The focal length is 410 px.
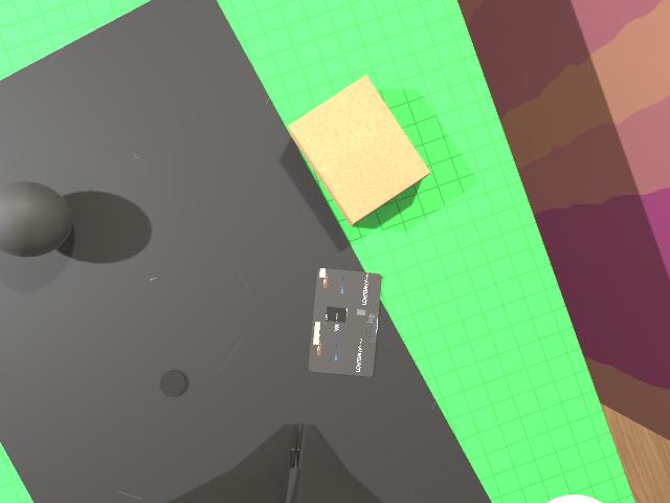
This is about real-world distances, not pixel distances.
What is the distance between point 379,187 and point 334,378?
161 millimetres

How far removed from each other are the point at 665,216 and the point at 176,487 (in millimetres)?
547

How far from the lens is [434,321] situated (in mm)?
345

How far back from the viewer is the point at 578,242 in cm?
60.9

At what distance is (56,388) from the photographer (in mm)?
339

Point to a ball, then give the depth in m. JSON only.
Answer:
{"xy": [32, 219], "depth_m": 0.290}

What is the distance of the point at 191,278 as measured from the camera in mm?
341

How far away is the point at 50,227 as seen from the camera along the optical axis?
300 millimetres

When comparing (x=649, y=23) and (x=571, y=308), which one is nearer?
(x=649, y=23)

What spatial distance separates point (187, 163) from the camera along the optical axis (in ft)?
1.121

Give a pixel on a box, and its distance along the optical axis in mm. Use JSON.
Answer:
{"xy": [358, 150], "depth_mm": 315}

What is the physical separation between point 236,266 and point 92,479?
0.210 metres

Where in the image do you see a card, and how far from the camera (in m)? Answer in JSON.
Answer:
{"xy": [344, 322], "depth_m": 0.342}

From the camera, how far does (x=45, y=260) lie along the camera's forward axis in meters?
0.339

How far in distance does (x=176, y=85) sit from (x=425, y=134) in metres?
0.211

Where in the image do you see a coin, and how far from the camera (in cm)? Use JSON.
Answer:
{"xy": [173, 383], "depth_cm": 33.8}

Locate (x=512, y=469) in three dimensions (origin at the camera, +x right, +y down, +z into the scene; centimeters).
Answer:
(14.9, 18.3, 34.6)

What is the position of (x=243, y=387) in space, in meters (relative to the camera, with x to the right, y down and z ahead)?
(-0.076, 0.112, 0.341)

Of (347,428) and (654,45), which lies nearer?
(347,428)

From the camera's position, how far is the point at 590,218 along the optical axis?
22.15 inches
